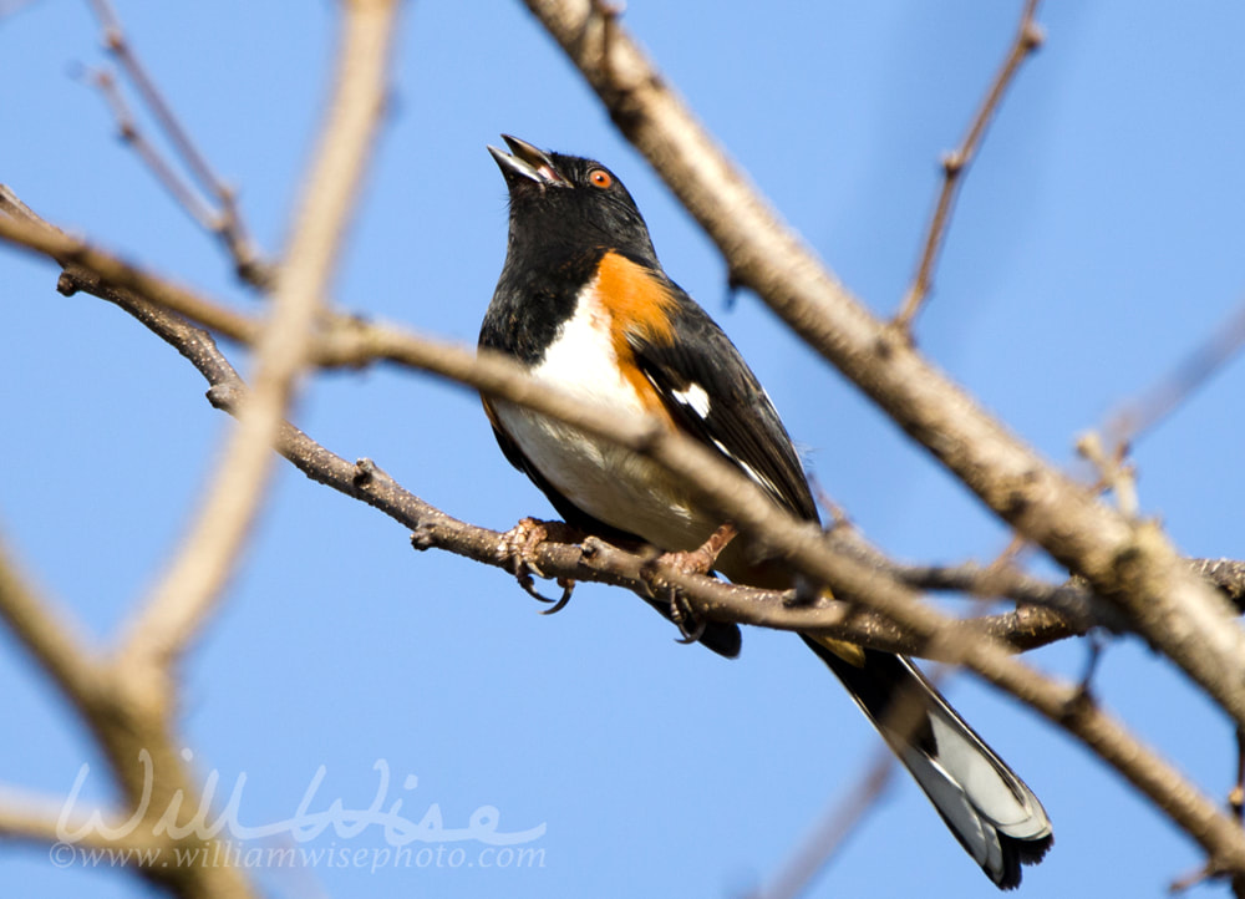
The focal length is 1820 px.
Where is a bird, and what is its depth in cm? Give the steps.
Pixel: (704, 396)
Edge pixels: (492, 147), (1015, 882)
Size in the image = √((1015 - 492)² + (882 - 147)²) = 902 px
Real size ≈ 18.5 cm
Depth = focal length · real size / size in the image = 1820 · 18.5 / 902 = 37.3 cm
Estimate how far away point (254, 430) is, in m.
0.181
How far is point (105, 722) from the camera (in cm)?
17.5
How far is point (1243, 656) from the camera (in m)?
0.216
